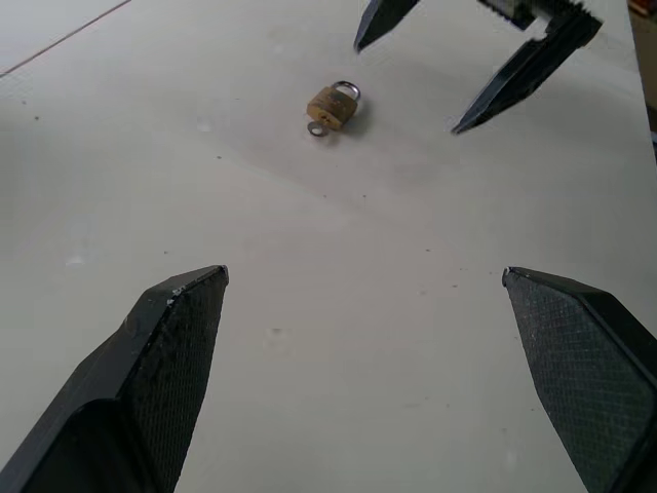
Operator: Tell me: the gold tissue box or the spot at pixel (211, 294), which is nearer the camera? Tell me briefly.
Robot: This image doesn't seem to have a gold tissue box in it.
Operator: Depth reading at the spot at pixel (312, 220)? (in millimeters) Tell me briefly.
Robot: Its depth is about 191 mm.
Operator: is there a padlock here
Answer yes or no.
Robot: yes
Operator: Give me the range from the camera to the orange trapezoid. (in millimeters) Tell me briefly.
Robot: I don't see any orange trapezoid in this image.
